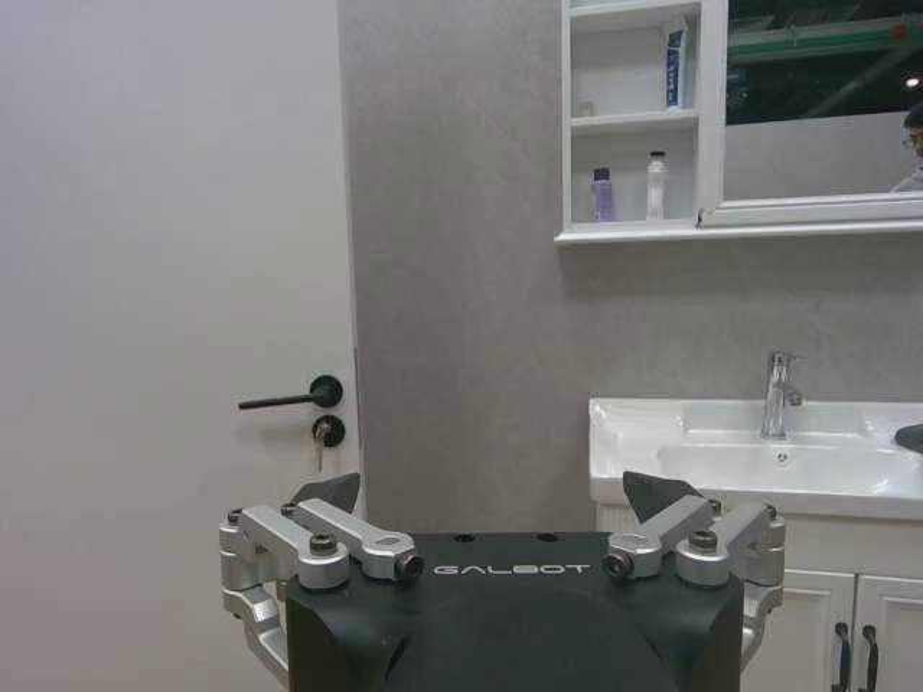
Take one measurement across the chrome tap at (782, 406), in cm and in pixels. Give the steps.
Physical size ~ 18.3 cm
Edge pixels: (779, 438), (787, 354)
Size in the image = sqrt((787 - 779)**2 + (438 - 354)**2) = 84 px
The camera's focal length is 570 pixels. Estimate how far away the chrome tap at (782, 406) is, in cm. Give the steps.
Depth = focal length * physical size / size in the image = 570 * 18.3 / 84 = 124.2 cm
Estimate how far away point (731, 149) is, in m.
1.123
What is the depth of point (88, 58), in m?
0.832
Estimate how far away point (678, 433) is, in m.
1.240
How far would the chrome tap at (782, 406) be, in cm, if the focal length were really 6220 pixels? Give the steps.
Depth = focal length * physical size / size in the image = 6220 * 18.3 / 84 = 1355.1 cm
